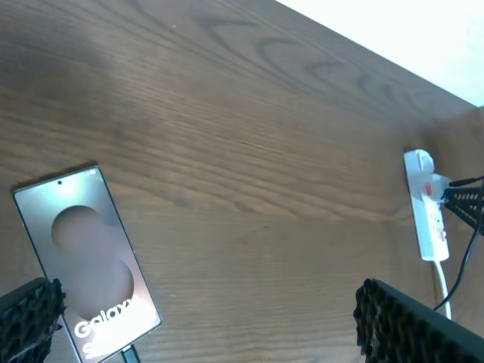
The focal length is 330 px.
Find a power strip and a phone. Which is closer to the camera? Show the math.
Power strip: at (428, 185), depth: about 58.7 cm
Phone: at (65, 205), depth: about 28.7 cm
Depths: 28.7 < 58.7
Answer: phone
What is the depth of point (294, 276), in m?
0.421
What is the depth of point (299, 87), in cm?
51.2
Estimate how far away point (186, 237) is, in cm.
35.3
